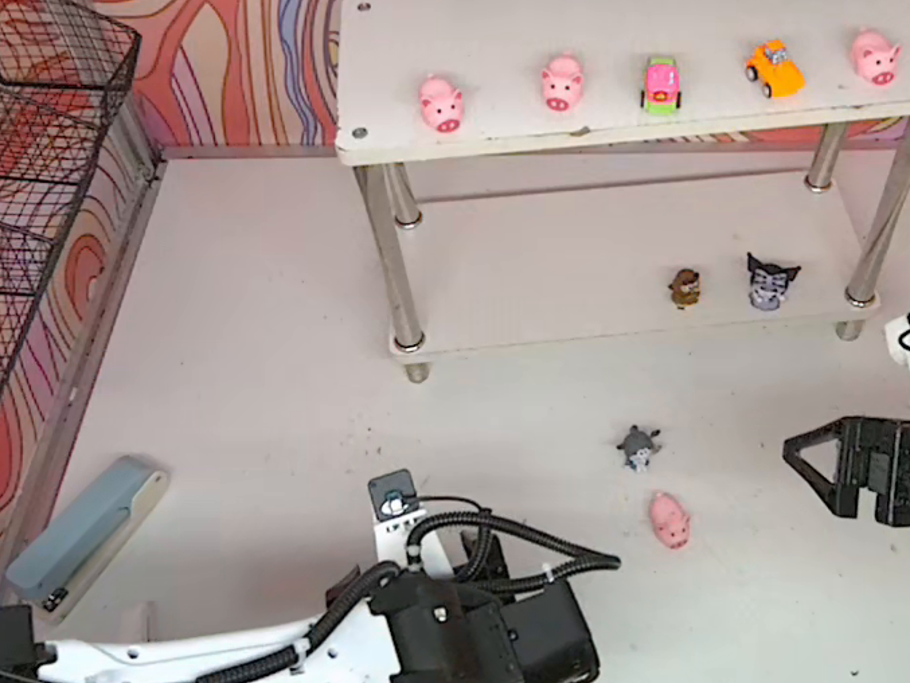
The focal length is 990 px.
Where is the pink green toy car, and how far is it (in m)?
(660, 94), 0.749 m
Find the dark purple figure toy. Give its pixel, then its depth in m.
(769, 281), 0.959 m
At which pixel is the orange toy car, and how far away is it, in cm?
(768, 67), 77.7 cm
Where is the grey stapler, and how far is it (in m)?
(81, 545), 0.856 m
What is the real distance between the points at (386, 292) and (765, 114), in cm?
38.0
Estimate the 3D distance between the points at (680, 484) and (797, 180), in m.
0.372
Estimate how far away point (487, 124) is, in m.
0.768
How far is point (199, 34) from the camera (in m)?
1.133
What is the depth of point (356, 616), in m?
0.548
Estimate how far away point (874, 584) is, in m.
0.898
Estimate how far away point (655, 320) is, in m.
0.994
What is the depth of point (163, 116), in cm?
122.6
